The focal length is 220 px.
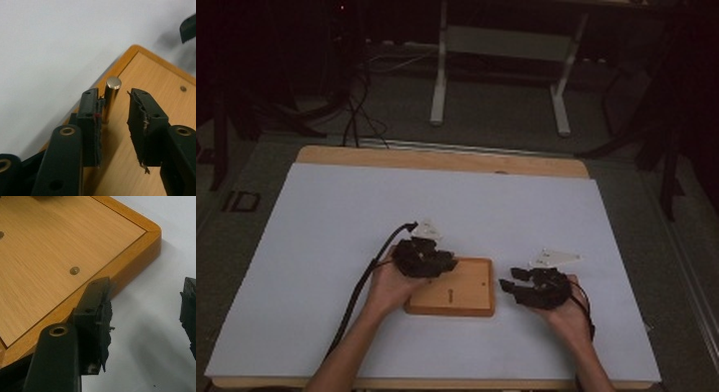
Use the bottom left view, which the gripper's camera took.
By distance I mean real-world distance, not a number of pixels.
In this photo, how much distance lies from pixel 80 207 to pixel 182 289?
9.2 centimetres

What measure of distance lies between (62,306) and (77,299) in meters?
0.010

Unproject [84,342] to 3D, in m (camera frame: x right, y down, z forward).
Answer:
(-0.004, 0.015, 0.071)

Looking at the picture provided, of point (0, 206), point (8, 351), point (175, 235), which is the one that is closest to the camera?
point (8, 351)

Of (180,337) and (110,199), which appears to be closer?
(180,337)

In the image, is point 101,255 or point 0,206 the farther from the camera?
point 0,206

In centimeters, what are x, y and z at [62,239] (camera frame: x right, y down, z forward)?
(-2.3, -3.5, 14.6)

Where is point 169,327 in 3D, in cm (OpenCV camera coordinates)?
(4.1, 1.9, 12.3)

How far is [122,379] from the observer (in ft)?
0.378

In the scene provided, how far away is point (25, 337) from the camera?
0.374 ft

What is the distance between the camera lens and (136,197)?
18.4 centimetres

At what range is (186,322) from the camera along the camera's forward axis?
87mm

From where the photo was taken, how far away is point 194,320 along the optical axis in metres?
0.078

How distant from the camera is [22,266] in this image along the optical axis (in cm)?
14.2

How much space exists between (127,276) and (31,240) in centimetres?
6.9

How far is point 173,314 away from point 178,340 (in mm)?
16

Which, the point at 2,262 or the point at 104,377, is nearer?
the point at 104,377

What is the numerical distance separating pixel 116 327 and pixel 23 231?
0.305 ft

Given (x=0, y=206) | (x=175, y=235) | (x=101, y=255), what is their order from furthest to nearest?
(x=0, y=206), (x=175, y=235), (x=101, y=255)

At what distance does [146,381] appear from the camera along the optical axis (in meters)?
0.112

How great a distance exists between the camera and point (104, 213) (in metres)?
0.151

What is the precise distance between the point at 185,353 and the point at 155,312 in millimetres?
29

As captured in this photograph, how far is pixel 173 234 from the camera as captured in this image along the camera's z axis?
0.156 metres
